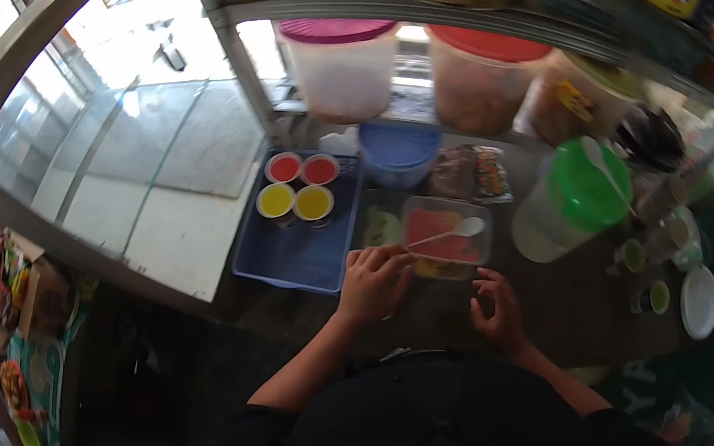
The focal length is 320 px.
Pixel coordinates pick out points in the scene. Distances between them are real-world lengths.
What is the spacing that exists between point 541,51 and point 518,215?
394 mm

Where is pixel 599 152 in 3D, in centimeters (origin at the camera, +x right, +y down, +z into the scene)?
(39.8, -10.5, 40.1)

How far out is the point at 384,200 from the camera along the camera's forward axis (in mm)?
728

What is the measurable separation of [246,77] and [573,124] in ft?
1.956

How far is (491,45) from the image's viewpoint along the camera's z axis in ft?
1.167

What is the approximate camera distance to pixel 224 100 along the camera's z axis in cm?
76.3

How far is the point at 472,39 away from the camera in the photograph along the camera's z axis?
0.362 metres

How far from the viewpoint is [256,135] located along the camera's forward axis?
26.63 inches

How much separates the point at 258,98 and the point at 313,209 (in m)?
0.236

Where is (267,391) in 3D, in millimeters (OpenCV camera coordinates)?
(-128, 246, 401)

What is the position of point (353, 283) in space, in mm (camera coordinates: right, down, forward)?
(-6, 88, 457)

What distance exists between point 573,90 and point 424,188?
15.01 inches

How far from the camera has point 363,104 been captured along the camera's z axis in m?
0.564

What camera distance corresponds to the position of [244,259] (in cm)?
59.8

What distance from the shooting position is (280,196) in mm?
625

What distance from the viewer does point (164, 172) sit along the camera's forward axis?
26.17 inches

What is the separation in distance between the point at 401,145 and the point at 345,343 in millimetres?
354
